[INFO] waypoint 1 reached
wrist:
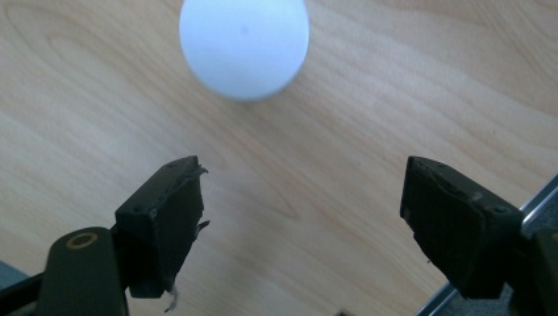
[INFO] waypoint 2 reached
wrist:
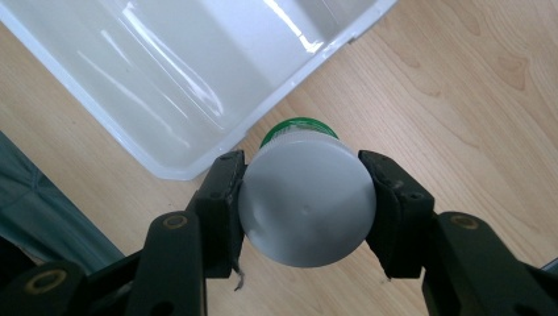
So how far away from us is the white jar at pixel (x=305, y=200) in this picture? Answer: ~8.3 centimetres
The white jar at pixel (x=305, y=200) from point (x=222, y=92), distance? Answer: ~20.9 centimetres
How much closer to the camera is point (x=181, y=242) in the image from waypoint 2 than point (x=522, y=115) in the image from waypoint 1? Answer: 8.3 centimetres
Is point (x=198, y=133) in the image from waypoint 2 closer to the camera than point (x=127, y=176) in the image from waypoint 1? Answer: No
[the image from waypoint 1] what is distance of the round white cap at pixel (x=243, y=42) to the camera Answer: ~8.9 centimetres
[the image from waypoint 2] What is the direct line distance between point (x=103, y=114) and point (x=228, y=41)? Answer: ~14.5 centimetres
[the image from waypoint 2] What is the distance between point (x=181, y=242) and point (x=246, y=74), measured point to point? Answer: ~22.3 centimetres
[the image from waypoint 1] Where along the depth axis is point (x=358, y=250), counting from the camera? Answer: ~16.3 centimetres
